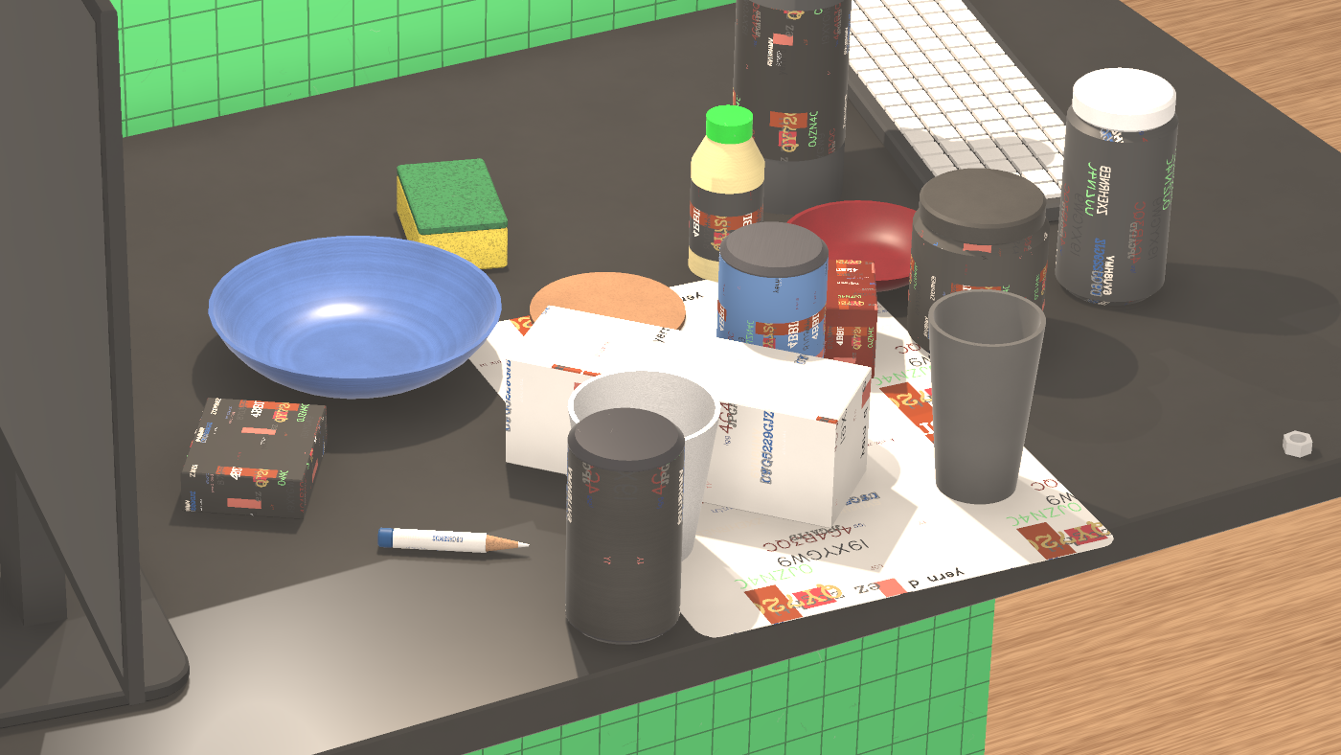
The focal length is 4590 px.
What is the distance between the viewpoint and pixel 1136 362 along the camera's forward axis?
2903 millimetres

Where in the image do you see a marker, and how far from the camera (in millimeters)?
[443, 540], 2684 millimeters

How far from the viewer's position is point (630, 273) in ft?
9.804

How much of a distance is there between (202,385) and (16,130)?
536 mm

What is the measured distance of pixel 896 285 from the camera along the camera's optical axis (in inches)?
116.15

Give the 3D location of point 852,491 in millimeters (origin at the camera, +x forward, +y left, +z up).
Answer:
(2754, -109, -69)

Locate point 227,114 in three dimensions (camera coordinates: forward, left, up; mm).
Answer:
(3172, 306, 182)

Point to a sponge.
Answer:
(454, 210)

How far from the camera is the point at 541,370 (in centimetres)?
273.6

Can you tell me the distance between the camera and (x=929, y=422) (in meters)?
2.832

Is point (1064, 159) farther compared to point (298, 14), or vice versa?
point (298, 14)

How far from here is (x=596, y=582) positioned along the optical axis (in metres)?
2.587

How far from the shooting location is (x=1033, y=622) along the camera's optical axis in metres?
4.235

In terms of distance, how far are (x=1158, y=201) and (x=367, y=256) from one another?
1.663 ft

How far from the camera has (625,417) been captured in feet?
8.491

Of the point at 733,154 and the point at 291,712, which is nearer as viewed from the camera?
the point at 291,712

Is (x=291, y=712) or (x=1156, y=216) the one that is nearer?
(x=291, y=712)

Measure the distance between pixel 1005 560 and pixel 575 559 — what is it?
10.66 inches

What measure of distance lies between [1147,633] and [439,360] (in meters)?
1.494
